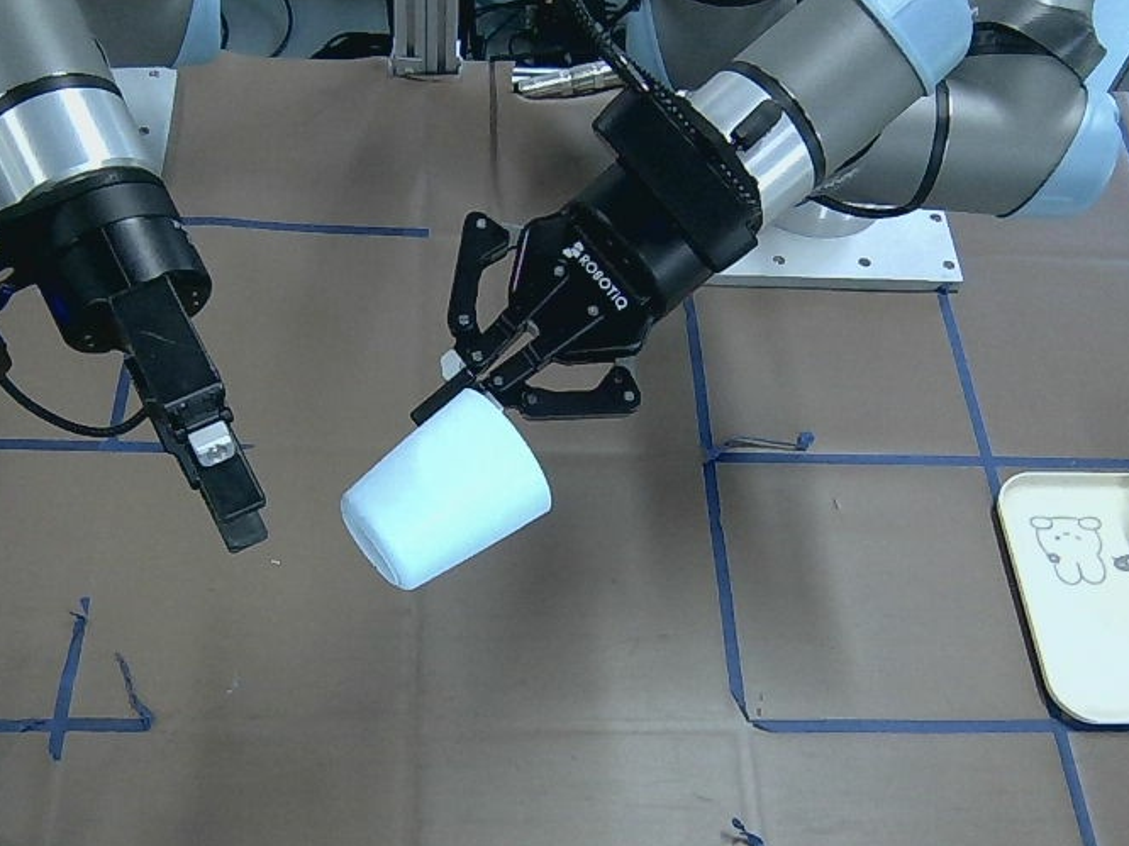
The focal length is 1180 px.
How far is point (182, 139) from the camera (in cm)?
114.1
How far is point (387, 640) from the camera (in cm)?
88.8
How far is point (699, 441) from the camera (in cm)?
99.0
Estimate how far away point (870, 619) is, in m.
0.915
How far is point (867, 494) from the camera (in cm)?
97.9
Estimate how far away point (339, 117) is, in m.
1.165
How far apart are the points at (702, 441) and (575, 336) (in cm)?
43.2
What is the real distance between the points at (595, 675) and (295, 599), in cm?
23.5
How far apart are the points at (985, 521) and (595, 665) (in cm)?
35.0
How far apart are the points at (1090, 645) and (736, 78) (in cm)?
56.5
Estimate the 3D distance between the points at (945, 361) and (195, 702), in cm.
70.0
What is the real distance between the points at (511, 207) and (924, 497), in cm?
46.1
